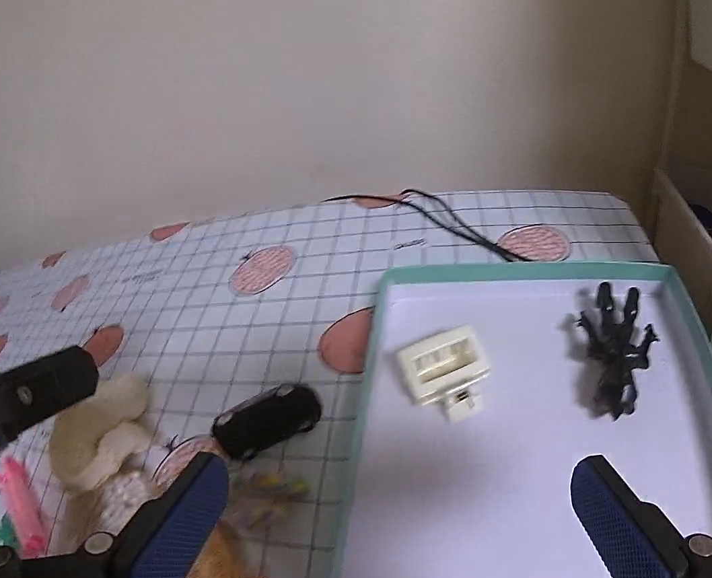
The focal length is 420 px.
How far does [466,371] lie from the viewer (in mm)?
234

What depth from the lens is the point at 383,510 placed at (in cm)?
20.8

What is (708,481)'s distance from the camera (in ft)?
0.523

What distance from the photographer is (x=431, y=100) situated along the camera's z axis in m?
0.437

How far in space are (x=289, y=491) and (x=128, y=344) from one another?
0.793ft

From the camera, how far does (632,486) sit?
17.7cm

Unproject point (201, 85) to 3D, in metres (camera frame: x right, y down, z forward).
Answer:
(-0.199, -0.261, 0.457)

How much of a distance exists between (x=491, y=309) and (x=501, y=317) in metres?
0.011

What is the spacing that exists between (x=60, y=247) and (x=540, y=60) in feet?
2.833

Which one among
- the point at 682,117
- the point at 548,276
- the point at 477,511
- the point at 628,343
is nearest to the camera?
the point at 477,511

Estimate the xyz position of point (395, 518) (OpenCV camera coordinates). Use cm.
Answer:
(2.0, 12.6, 20.3)

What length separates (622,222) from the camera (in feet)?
1.153

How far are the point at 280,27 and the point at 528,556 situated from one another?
0.528 m

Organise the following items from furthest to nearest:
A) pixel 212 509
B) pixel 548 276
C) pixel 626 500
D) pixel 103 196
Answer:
1. pixel 103 196
2. pixel 548 276
3. pixel 212 509
4. pixel 626 500

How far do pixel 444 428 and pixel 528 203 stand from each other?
266mm

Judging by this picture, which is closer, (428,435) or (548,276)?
(428,435)

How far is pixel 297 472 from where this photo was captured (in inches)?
9.44

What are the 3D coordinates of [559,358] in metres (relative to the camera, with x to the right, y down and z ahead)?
(0.136, 0.045, 0.252)

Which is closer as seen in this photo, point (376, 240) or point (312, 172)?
point (376, 240)

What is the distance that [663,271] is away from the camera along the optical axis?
10.01 inches

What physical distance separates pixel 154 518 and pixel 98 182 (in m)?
0.674

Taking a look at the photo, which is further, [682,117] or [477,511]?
[682,117]

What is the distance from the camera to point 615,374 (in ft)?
0.679
